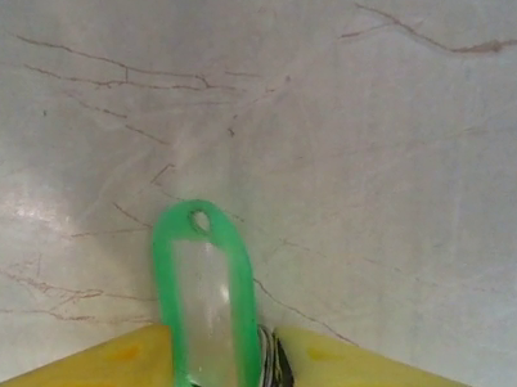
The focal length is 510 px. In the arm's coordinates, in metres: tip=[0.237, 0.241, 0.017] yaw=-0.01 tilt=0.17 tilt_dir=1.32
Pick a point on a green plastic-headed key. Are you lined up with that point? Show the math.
Green plastic-headed key: pixel (205, 283)
Where the gripper would land: (222, 352)
Error right in the image ≈ -0.002 m
Error up in the image ≈ 0.015 m
Image right, in the arm's axes = (cos(yaw), sin(yaw)) = (cos(-0.01), sin(-0.01)) = (1.000, -0.010)
Image up, in the arm's axes = (-sin(yaw), cos(yaw)) = (0.010, 1.000)
Move = error right * image right + error up * image up = -0.002 * (1.000, -0.010) + 0.015 * (0.010, 1.000) = (-0.002, 0.015) m
New position = tip + move = (0.237, 0.241) + (-0.002, 0.015) = (0.235, 0.256) m
Distance to move = sqrt((-0.002)^2 + 0.015^2) = 0.015 m
Lined up (within 0.02 m)? 0.015 < 0.02, so yes
